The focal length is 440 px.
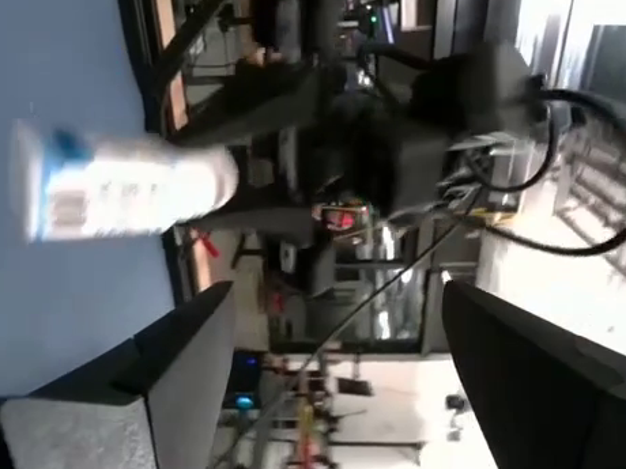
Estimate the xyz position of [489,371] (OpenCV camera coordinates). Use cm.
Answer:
(3.5, 2.7, 8.7)

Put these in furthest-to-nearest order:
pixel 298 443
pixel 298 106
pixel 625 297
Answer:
pixel 298 443 > pixel 625 297 > pixel 298 106

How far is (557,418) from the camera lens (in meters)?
0.068

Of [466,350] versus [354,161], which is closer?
[466,350]

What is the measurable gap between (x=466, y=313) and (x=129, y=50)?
0.531m

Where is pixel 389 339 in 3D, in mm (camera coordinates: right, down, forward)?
(728, 990, 4216)

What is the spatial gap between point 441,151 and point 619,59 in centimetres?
276.0

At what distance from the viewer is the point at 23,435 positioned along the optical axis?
0.115ft

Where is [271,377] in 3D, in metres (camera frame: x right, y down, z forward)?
(-0.338, 1.162, 3.619)

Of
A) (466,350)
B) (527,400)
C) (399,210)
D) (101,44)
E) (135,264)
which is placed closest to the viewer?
(527,400)

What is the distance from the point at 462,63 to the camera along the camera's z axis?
0.834 feet

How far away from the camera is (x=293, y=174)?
26.3cm

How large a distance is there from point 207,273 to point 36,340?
43.2 centimetres

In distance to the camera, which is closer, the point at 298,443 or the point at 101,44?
the point at 101,44

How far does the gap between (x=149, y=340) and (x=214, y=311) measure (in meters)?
0.015

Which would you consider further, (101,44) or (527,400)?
(101,44)

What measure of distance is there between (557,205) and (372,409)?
2.370m

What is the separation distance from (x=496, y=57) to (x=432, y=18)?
11.770ft

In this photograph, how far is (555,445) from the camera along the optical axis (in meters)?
0.069

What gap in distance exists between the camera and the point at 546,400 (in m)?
0.071

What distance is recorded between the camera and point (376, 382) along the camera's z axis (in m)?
4.173

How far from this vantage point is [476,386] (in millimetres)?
92

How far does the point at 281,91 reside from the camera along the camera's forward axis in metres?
0.216
